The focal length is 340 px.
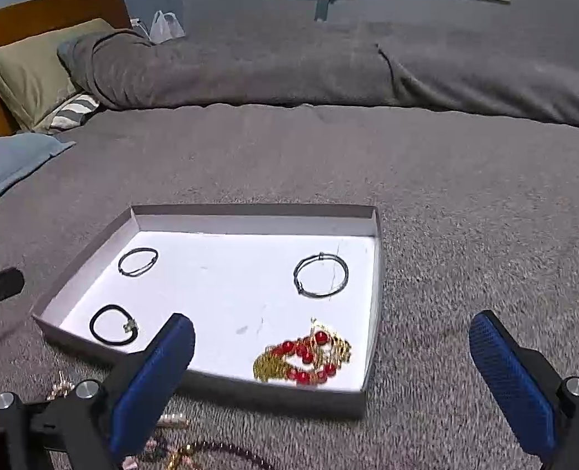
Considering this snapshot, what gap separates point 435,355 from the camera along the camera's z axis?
20.7 cm

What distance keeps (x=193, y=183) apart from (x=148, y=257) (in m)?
0.164

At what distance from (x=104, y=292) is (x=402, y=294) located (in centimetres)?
28.7

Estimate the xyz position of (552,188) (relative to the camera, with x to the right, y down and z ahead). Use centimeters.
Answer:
(34.4, -5.9, 35.1)

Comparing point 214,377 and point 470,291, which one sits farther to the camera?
point 470,291

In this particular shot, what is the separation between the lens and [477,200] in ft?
1.167

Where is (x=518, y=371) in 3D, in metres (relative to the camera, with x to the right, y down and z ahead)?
(0.058, 0.036, 0.069)

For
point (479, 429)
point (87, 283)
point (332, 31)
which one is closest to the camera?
point (479, 429)

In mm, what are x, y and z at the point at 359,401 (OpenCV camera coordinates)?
(36, 93, 171)

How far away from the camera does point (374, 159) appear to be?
473mm

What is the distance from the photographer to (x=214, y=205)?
1.171ft

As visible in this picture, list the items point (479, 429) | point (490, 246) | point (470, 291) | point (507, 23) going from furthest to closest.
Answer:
point (507, 23) > point (490, 246) > point (470, 291) > point (479, 429)

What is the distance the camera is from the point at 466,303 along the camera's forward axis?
0.238 meters

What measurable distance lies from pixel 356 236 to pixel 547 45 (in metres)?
2.384

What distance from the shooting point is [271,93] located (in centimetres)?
74.9

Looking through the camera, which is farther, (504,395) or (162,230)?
(162,230)

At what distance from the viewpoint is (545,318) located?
0.206m

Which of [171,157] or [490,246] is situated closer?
[490,246]

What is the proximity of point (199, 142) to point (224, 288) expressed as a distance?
0.405 meters

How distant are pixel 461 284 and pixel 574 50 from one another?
2.489m

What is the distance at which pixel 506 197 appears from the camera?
352 millimetres

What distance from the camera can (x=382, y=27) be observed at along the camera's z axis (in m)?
1.034

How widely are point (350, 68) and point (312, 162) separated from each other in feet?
1.135
